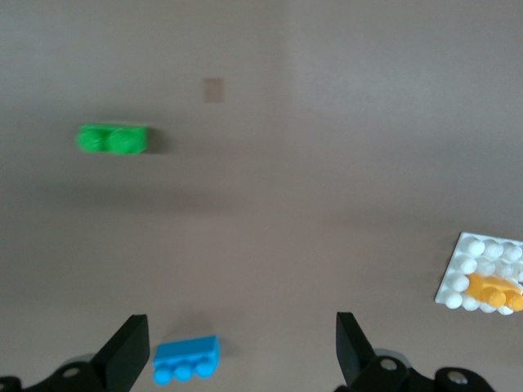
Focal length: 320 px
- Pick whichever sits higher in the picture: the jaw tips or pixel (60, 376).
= the jaw tips
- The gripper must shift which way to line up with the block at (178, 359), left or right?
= left
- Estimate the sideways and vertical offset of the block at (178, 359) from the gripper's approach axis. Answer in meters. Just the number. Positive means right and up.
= (-0.118, -0.204)
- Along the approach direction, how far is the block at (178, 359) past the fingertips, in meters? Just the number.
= 0.290
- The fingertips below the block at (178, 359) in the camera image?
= no
